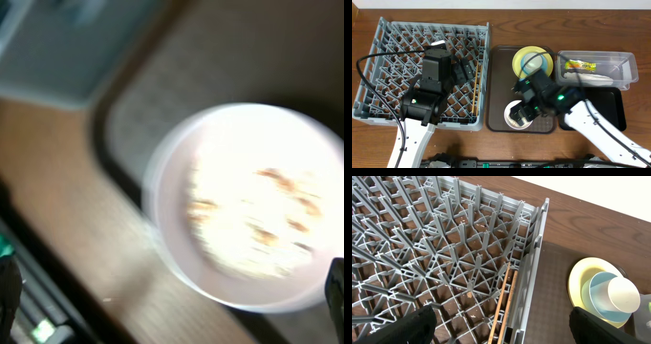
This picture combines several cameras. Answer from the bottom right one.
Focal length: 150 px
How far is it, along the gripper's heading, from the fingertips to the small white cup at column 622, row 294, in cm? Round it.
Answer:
18 cm or so.
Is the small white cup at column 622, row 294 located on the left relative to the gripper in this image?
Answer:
No
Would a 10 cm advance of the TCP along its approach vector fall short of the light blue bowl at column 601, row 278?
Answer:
Yes
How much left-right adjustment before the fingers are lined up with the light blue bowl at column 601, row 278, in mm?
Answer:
Best guess: 242 mm to the right.
